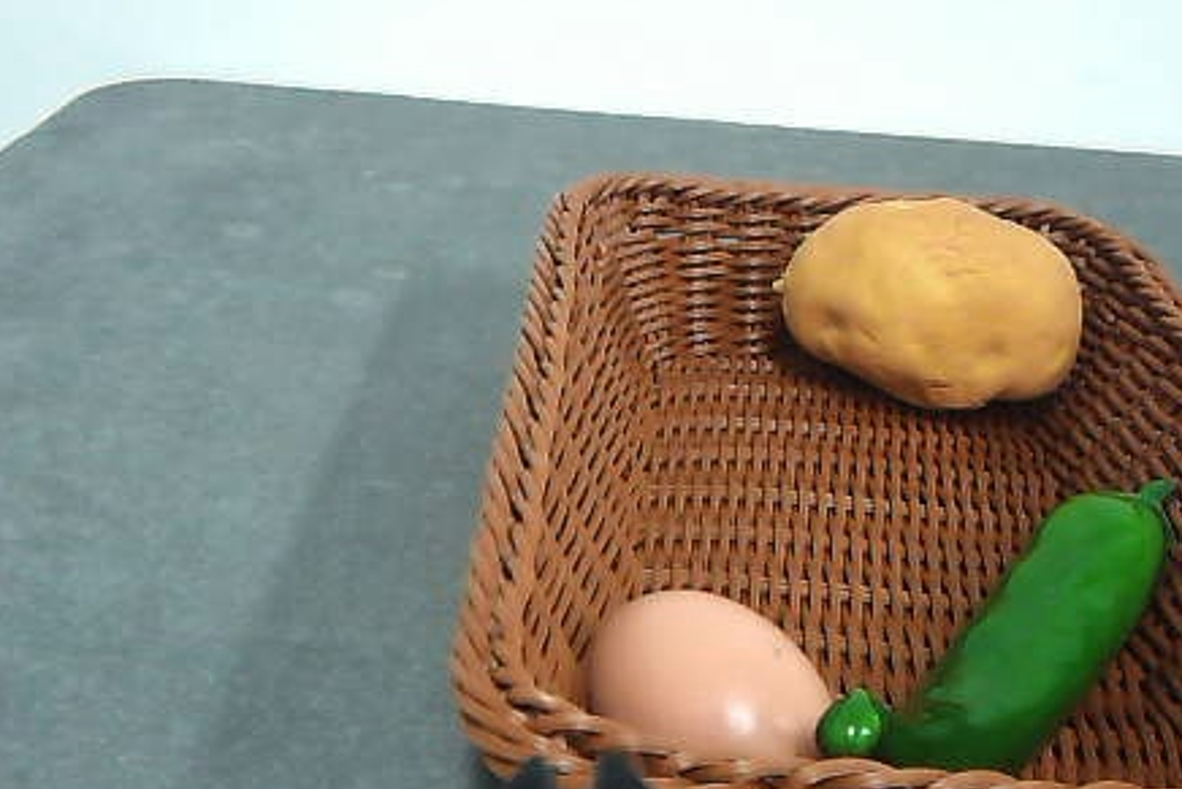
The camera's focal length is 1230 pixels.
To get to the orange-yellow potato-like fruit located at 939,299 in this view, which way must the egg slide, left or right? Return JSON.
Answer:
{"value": "right"}
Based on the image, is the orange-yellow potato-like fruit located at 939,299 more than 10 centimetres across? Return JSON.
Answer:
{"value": false}
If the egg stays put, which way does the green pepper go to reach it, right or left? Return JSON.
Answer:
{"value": "left"}
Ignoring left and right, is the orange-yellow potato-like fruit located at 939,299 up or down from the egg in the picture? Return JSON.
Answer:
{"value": "up"}
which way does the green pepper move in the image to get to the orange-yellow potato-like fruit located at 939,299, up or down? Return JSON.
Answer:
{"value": "up"}
